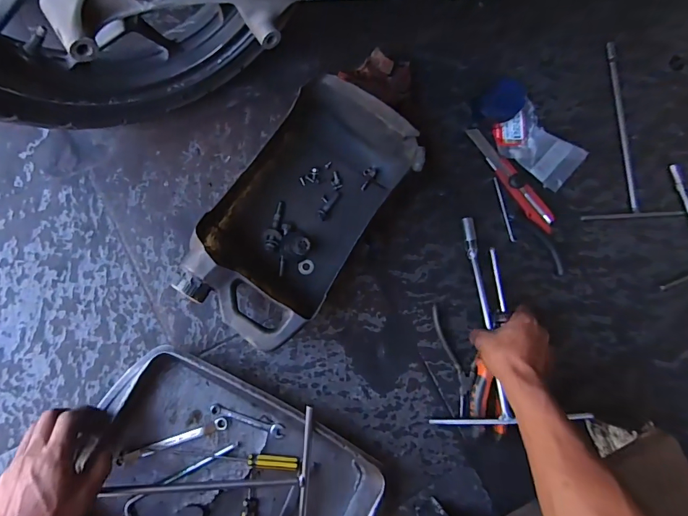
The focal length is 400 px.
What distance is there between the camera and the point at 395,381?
1.857ft

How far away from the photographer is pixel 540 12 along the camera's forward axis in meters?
0.707

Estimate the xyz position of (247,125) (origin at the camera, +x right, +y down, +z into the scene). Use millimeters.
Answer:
(-144, -193, 578)

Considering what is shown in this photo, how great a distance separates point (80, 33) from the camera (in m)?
0.309

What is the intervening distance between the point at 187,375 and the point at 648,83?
87.8 cm

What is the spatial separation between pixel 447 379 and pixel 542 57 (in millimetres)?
533

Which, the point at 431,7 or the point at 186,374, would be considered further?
the point at 431,7

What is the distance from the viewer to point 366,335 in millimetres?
568

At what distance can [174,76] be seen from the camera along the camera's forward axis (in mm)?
505

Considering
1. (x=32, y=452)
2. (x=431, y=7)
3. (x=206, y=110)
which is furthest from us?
(x=431, y=7)

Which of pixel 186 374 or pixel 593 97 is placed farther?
pixel 593 97

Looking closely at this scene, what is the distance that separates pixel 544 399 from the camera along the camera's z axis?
0.438 meters

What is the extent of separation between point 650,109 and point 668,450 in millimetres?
541

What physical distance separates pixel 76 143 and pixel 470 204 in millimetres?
577

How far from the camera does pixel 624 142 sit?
2.262 ft

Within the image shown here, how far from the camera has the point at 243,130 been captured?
576mm

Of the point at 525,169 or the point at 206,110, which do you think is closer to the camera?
the point at 206,110

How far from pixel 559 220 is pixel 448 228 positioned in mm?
172

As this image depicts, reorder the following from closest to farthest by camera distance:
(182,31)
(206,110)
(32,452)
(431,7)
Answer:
(32,452) < (182,31) < (206,110) < (431,7)

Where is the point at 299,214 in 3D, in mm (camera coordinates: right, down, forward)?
(-67, -62, 574)

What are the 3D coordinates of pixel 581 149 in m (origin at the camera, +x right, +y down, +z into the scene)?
(0.359, -0.165, 0.651)

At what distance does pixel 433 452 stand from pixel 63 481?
44.1 cm

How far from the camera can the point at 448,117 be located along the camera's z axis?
2.056 feet
